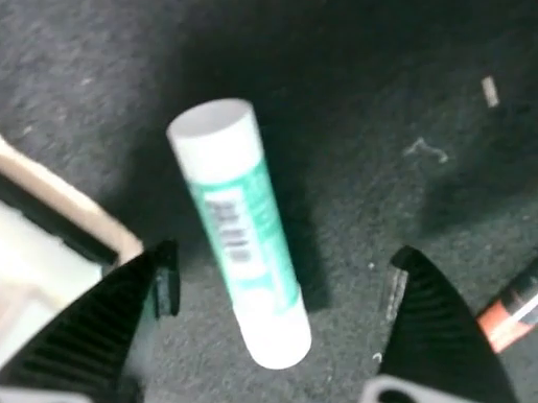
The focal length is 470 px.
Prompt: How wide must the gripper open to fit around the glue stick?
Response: 2.0 centimeters

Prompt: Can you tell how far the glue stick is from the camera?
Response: 11.8 centimeters

